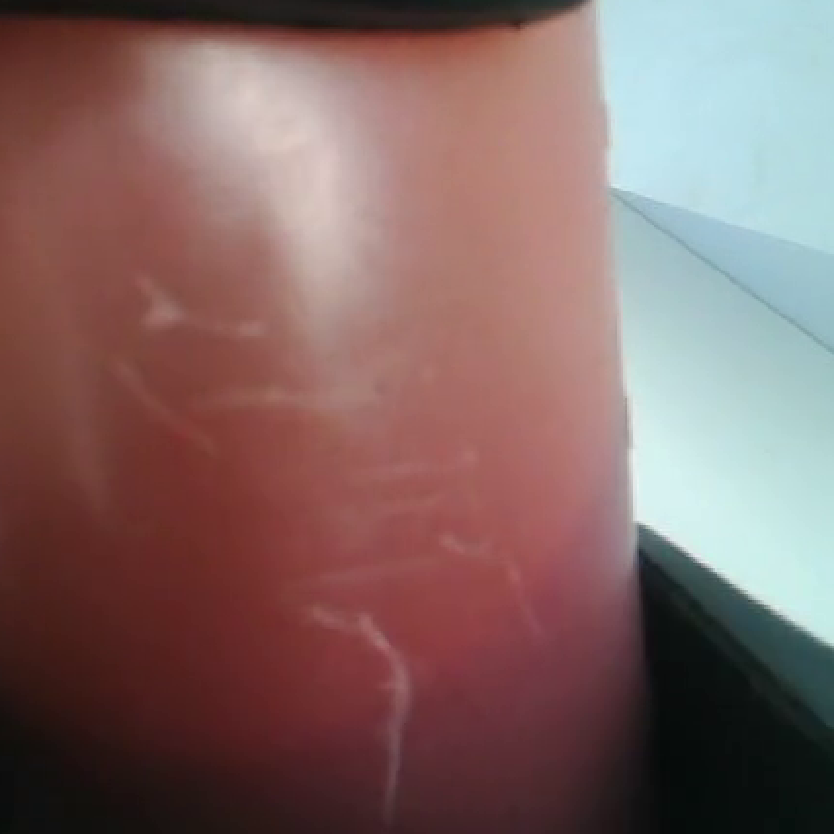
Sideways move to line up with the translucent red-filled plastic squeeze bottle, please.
Left 0.7 cm
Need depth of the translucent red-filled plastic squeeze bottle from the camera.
Around 7.8 cm
